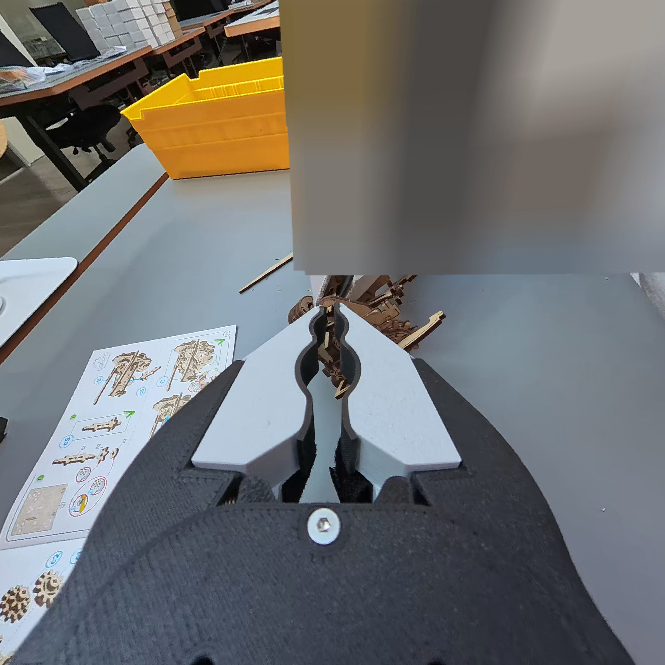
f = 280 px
1. I'd like to know the distance between the yellow bin at (215, 122) and the instruction sheet at (118, 414). Reply in plain English.
My estimate is 40.8 centimetres.
2. What is the distance between the camera and the instruction sheet at (118, 414)? Reply in plain English.
Estimated at 22.2 centimetres.
3. Estimate the camera's range to the yellow bin at (215, 122). Reply in plain English.
I'd estimate 40.1 centimetres.
4. depth of the loose wooden stick at (266, 273)
Reply in plain English.
The depth is 29.8 centimetres.
5. Which of pixel (217, 57) and pixel (39, 361) is at the greater distance from the camera? Reply in plain English.
The more distant is pixel (217, 57).
6. In this picture, how far from the camera is pixel (117, 8)? Reply in plain English.
It's 202.9 centimetres away.
7. Pixel (78, 286) is how far from the camera? Reply in plain English.
Roughly 33.8 centimetres from the viewpoint.
8. I'd like the distance from the camera to pixel (594, 475). Reply in plain English.
The depth is 15.6 centimetres.
